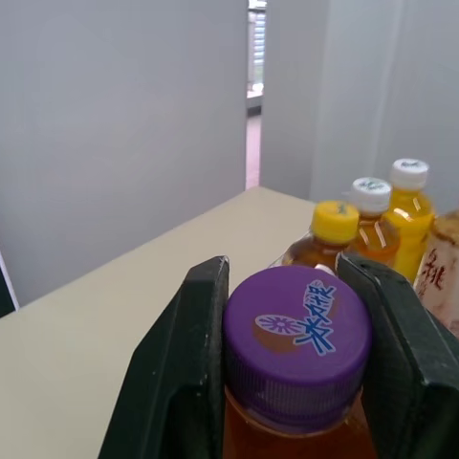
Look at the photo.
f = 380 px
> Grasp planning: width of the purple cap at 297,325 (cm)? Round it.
about 3cm
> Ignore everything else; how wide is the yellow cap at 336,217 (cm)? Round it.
about 3cm
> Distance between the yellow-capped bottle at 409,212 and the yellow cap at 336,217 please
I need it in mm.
about 117mm
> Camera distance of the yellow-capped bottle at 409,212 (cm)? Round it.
about 33cm
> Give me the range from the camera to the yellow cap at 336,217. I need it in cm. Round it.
about 25cm
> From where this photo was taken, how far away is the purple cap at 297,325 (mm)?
about 75mm
